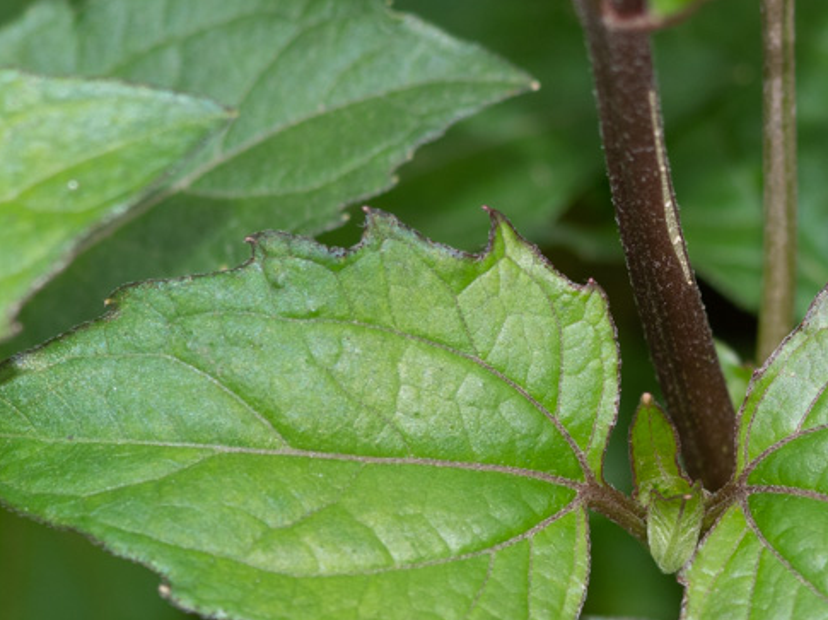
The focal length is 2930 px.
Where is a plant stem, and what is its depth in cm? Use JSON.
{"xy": [779, 161], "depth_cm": 21.1}
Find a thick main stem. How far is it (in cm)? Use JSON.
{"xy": [659, 250], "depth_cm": 19.0}
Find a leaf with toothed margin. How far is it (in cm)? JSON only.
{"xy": [325, 446], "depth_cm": 18.8}
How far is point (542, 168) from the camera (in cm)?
24.3
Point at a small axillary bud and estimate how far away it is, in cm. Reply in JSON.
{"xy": [664, 489], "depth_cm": 19.9}
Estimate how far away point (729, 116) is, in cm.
25.2
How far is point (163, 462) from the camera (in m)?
0.184
